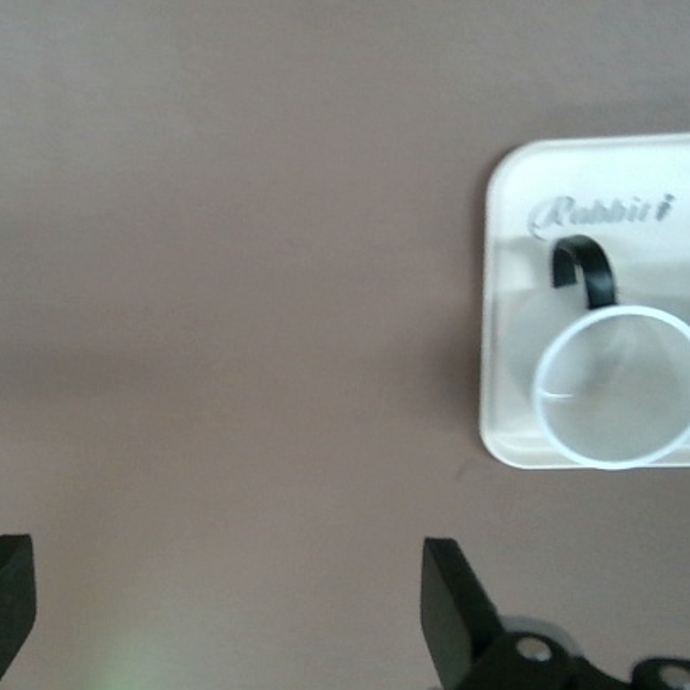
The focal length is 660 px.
**Question:** find the forward offset of the cup located at x=619, y=386 from the fingertips along the tool axis
**Answer:** 26.7 cm

**Question:** How far should the hand move laterally to line up with the cup located at x=619, y=386?
**Answer:** 24.0 cm to the right

